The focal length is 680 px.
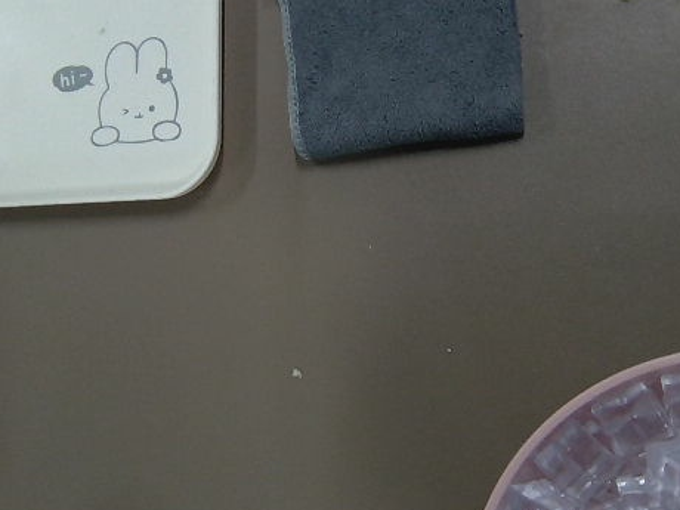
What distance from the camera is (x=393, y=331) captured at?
0.359 meters

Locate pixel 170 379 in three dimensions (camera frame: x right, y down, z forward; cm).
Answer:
(-9.6, 7.1, 39.7)

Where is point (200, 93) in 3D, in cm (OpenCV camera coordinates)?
(-8.1, -9.3, 40.1)

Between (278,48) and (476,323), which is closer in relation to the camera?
(476,323)

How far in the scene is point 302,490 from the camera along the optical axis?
1.210 feet

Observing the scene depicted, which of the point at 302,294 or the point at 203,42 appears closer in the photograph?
the point at 302,294

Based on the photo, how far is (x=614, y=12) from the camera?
335 mm

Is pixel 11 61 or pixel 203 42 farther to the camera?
pixel 11 61

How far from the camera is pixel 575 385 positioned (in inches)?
12.98

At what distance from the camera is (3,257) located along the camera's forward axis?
0.438 meters

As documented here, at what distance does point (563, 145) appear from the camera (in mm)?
338

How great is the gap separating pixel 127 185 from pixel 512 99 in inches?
8.89

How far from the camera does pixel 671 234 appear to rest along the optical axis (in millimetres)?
321

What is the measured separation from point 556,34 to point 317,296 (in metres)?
0.186

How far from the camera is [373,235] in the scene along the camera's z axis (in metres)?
0.366

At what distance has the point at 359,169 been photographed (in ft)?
1.215

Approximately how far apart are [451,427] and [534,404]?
0.143ft

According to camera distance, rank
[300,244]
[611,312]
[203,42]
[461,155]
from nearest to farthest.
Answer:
1. [611,312]
2. [461,155]
3. [300,244]
4. [203,42]

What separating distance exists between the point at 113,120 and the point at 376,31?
0.555 feet

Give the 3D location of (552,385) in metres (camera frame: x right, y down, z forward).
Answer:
(0.105, 0.064, 0.333)

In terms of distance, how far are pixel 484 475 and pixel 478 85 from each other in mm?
197

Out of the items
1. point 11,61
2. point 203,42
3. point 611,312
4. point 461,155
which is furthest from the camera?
point 11,61

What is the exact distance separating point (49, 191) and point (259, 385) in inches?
7.03
